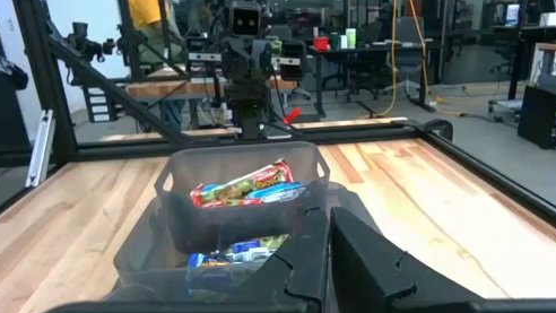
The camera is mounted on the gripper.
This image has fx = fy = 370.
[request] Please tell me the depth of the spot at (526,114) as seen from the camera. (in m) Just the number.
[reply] 3.276
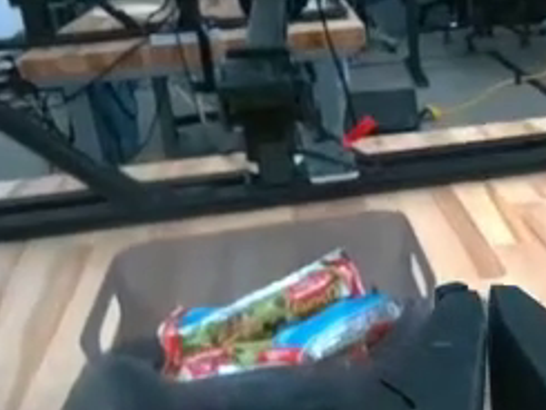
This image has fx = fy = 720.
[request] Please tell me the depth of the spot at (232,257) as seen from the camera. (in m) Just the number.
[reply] 0.522
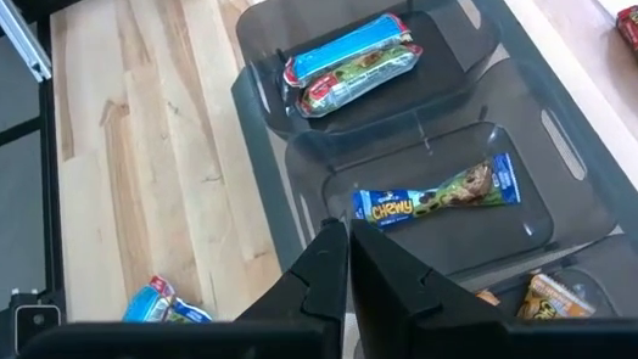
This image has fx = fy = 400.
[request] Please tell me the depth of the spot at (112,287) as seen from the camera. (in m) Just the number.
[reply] 0.382
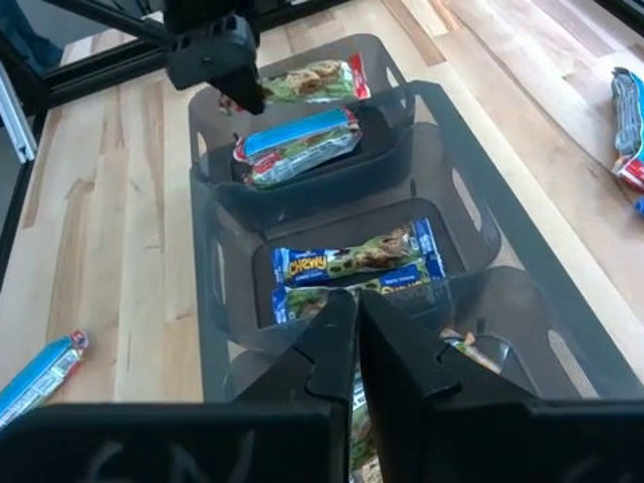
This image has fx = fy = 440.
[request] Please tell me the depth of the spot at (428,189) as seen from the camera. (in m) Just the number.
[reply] 0.388
